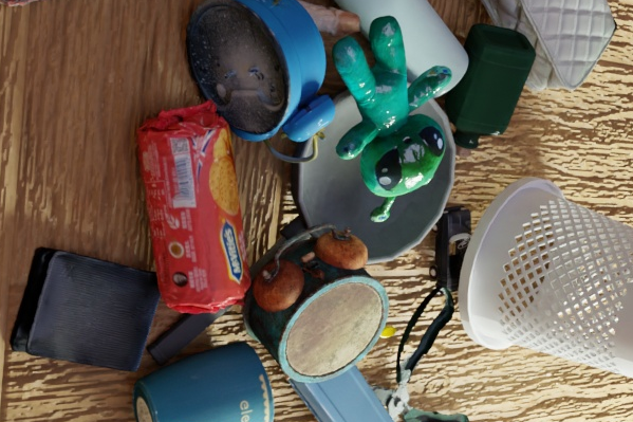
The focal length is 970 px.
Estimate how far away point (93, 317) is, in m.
0.787
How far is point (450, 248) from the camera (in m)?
1.002
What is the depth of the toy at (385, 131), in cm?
85.6
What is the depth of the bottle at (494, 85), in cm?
97.0
